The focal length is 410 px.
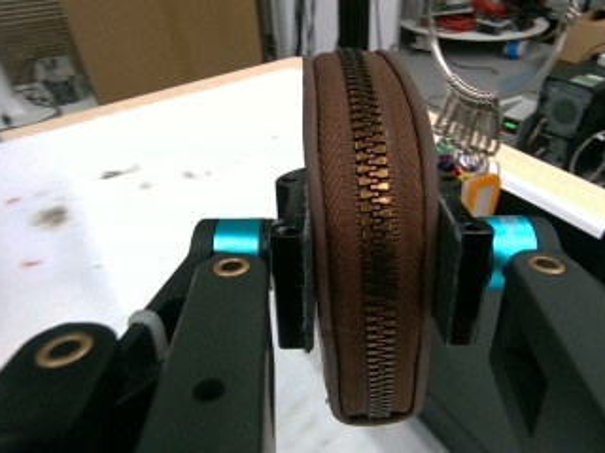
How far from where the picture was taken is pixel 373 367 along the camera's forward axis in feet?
0.292

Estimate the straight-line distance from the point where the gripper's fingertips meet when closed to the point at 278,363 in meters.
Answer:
0.135

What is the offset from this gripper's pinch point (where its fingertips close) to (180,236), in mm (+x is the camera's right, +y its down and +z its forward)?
(-107, 1, 203)

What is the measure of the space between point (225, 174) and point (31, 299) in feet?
0.569

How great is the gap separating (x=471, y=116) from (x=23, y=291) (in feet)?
1.003

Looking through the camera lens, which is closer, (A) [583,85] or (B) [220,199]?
(B) [220,199]

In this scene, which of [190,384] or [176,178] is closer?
[190,384]

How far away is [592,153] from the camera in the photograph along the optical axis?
4.391 ft

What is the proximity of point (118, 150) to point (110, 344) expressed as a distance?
416 mm

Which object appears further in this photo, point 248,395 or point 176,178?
point 176,178

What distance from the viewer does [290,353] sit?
228 mm

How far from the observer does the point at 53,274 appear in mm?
292

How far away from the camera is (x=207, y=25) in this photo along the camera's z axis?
1609 mm

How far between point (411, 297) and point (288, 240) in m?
0.029

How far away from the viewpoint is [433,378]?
0.684ft

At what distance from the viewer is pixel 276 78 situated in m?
0.557

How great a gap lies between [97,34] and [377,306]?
71.10 inches

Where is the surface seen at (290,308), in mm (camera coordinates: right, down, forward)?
(-2, 17, 83)

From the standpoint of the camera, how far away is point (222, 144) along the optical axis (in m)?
0.422

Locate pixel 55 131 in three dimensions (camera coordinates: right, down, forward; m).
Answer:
(-0.271, -0.105, 0.471)

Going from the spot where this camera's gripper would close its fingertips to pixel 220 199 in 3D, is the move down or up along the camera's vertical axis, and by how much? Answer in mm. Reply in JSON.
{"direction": "up", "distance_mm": 29}

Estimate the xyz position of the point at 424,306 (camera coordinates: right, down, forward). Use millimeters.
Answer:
(27, 18, 89)

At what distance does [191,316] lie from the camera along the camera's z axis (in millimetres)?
61

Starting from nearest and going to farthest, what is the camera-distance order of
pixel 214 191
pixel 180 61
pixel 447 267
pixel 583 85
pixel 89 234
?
1. pixel 447 267
2. pixel 89 234
3. pixel 214 191
4. pixel 583 85
5. pixel 180 61

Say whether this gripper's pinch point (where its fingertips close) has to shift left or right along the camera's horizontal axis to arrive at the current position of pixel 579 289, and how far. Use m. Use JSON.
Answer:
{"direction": "right", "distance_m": 0.027}

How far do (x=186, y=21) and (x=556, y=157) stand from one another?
56.25 inches

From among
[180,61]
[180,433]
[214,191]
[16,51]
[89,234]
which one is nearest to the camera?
[180,433]
